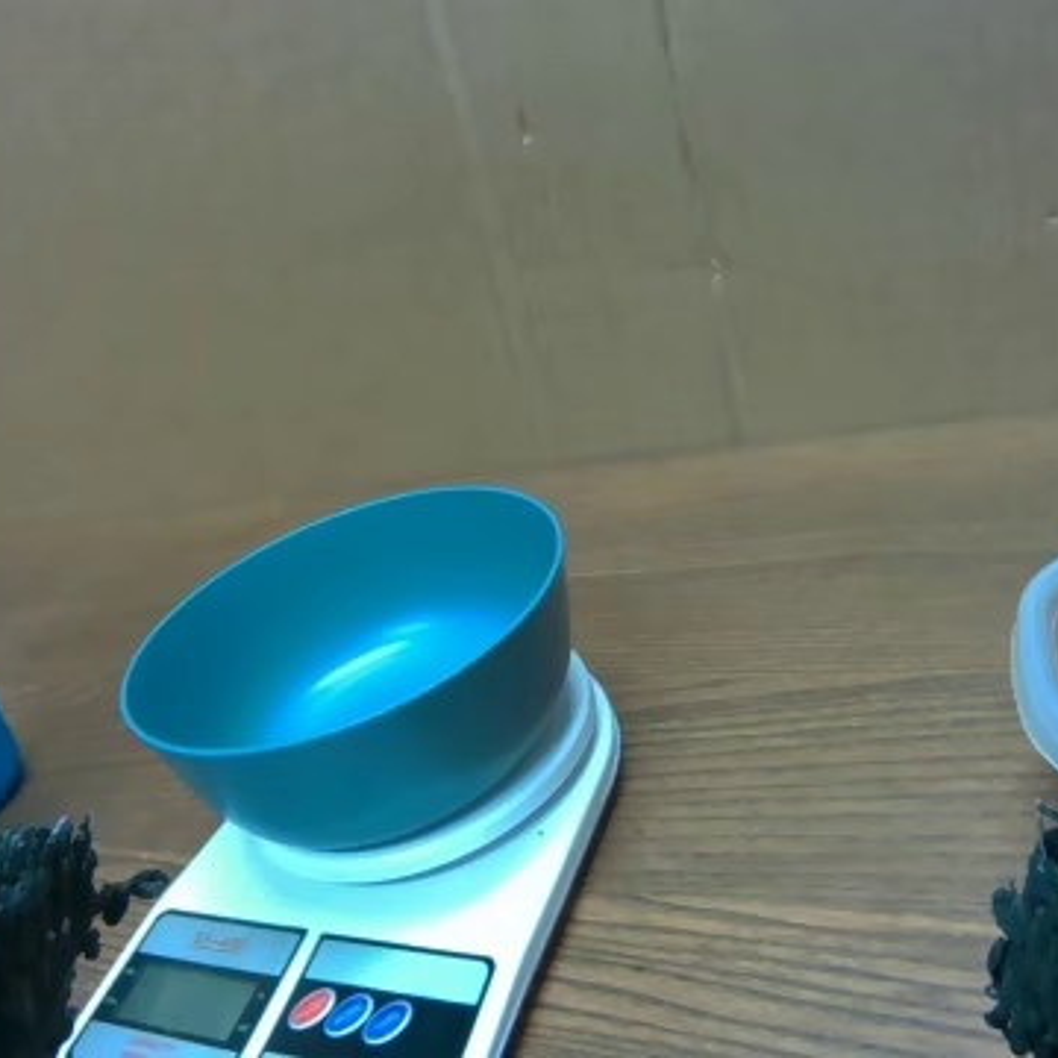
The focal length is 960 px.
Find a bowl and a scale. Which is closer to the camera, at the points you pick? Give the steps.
Bowl: pixel (345, 680), depth ≈ 41.9 cm
Scale: pixel (307, 953), depth ≈ 31.6 cm
Compare the depths: 31.6 < 41.9
Closer: scale
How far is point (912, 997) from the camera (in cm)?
26.8
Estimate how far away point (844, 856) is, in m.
0.318
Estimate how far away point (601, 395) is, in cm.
66.3
